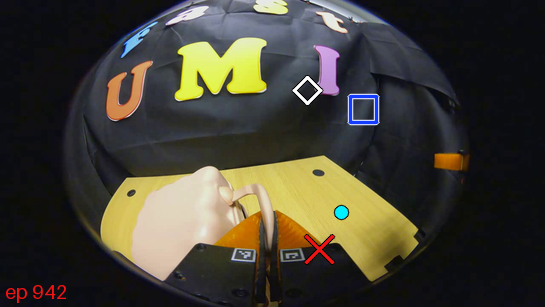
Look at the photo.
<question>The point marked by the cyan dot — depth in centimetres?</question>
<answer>31.7cm</answer>
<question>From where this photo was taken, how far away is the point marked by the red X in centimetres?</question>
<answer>5.8cm</answer>
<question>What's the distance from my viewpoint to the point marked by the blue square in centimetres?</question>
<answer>54.2cm</answer>
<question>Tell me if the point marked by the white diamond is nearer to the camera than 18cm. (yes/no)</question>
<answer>no</answer>
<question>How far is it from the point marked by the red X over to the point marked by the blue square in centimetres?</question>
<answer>73.2cm</answer>
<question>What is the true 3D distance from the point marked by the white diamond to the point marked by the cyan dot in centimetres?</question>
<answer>48.4cm</answer>
